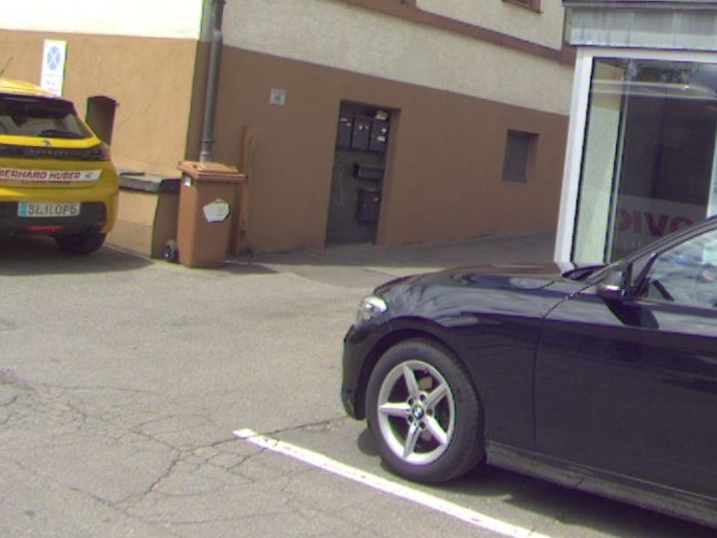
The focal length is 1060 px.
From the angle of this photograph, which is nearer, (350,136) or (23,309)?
(23,309)

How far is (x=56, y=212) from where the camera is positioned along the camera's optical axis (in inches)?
371

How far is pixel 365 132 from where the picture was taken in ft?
40.3

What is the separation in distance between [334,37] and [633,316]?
26.6 feet

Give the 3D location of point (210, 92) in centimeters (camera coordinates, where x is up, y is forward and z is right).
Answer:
(162, 1045, -135)

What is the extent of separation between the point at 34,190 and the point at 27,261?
0.68m

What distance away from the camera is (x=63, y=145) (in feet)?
30.8

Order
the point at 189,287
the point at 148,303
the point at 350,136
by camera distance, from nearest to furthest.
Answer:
the point at 148,303 < the point at 189,287 < the point at 350,136

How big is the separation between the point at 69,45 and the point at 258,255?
2.98 m

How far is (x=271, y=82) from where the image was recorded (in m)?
11.1

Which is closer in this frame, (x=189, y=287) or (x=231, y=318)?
(x=231, y=318)

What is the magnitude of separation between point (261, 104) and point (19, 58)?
3.14 meters

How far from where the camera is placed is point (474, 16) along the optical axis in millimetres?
13269

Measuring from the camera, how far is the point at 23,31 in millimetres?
12501

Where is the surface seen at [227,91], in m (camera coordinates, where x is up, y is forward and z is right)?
(1.68, 10.74, -1.24)

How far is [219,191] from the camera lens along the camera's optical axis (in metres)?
10.1

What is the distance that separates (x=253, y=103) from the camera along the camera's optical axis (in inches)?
432

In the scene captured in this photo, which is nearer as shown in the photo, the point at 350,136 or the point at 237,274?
the point at 237,274

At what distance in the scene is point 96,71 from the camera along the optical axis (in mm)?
11577

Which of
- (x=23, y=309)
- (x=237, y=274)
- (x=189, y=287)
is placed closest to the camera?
(x=23, y=309)

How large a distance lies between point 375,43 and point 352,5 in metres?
0.54

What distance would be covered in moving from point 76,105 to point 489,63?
4.99 meters

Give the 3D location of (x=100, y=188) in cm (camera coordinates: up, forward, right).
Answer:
(69, 975, -216)
